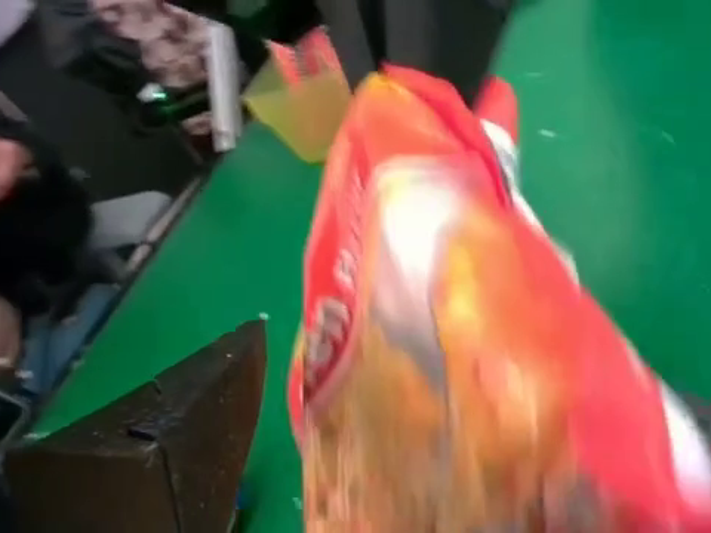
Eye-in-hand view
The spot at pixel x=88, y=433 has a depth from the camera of 6.0 centimeters.
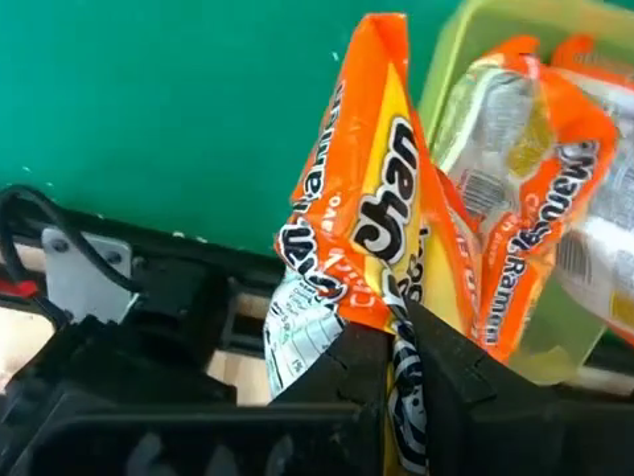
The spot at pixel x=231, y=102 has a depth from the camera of 24.0 centimeters.
